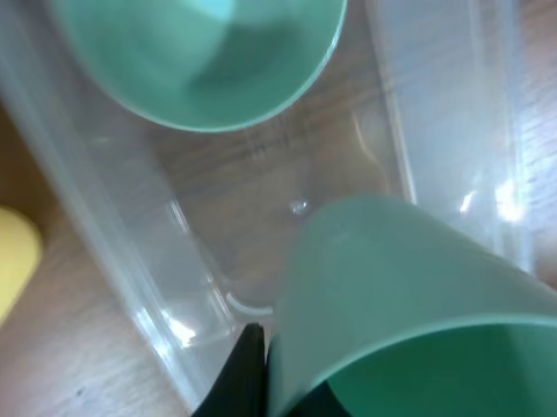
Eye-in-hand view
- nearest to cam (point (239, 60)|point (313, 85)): Point (239, 60).
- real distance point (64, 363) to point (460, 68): 35.5 centimeters.
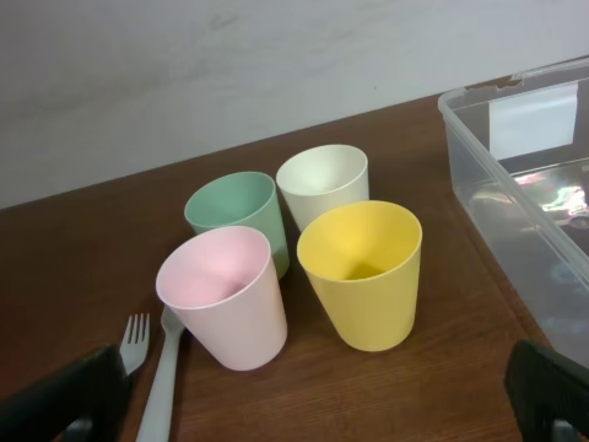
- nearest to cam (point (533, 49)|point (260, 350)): Point (260, 350).
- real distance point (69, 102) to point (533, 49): 68.4 centimeters.
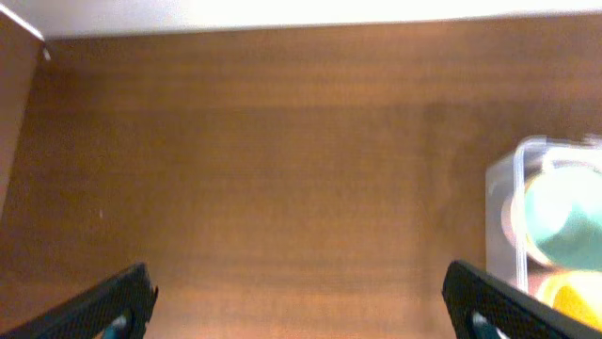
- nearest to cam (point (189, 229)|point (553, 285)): Point (553, 285).
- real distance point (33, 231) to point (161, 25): 40.0 centimeters.
